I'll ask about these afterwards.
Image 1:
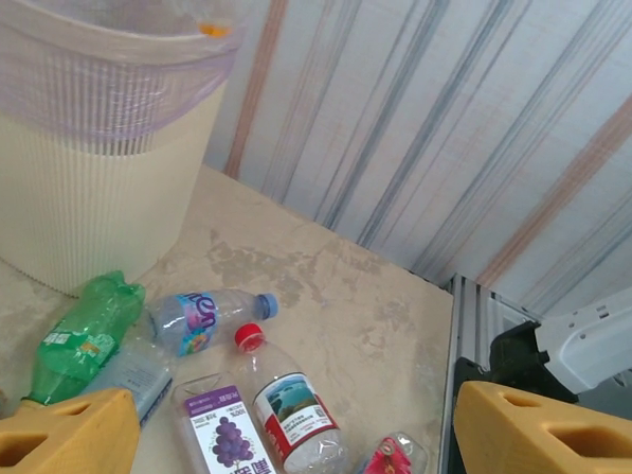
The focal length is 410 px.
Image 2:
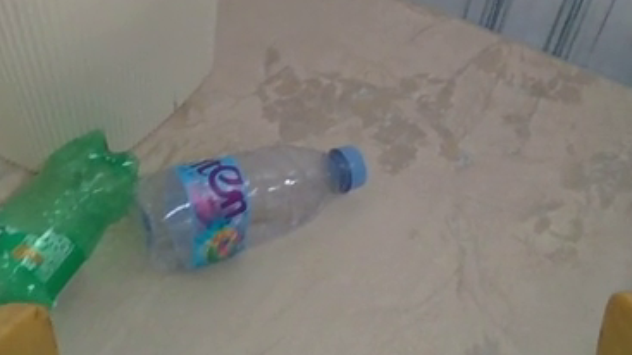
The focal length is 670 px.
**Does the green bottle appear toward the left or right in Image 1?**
left

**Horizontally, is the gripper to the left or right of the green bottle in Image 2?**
right

